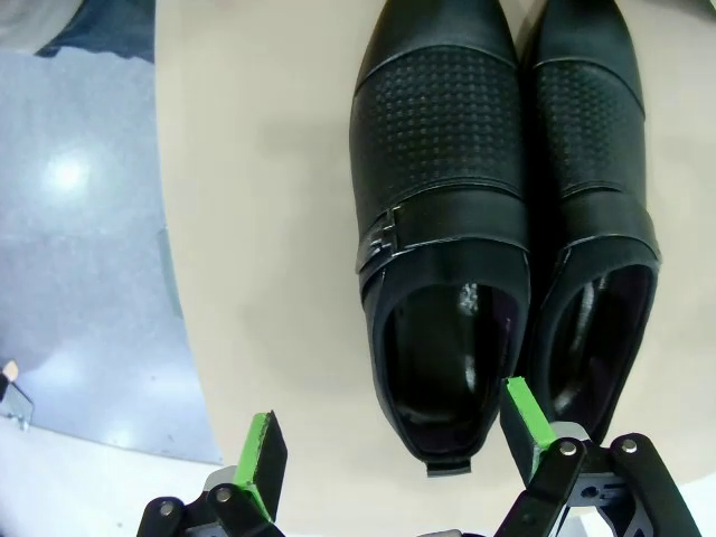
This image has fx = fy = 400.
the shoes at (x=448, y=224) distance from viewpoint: 15.6 centimetres
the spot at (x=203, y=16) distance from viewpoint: 19.7 centimetres
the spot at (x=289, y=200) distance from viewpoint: 23.8 centimetres
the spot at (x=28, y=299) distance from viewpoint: 125.6 centimetres
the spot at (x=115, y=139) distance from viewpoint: 103.7 centimetres
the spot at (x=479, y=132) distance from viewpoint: 16.4 centimetres
